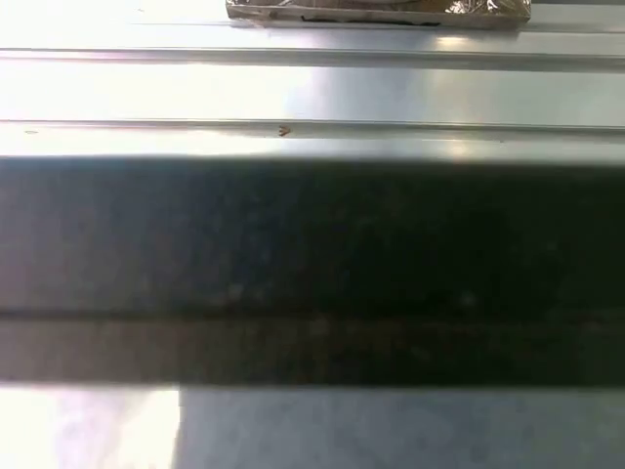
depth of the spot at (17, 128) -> About 0.199 meters.
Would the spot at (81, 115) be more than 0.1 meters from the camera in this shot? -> Yes.
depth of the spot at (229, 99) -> About 0.203 meters.
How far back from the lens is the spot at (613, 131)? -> About 0.202 meters.
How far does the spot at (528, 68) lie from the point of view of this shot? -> About 0.206 meters.
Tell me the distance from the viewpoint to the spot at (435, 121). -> About 0.202 meters.
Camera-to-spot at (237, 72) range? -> About 0.205 meters.
